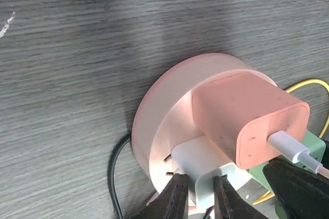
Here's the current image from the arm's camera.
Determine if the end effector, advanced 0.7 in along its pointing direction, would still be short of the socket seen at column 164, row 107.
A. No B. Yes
B. Yes
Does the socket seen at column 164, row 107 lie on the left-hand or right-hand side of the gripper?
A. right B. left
B. left
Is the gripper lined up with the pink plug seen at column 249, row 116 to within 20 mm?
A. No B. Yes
A. No
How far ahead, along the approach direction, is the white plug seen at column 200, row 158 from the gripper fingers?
0.7 cm
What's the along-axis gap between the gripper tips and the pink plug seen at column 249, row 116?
0.5 cm
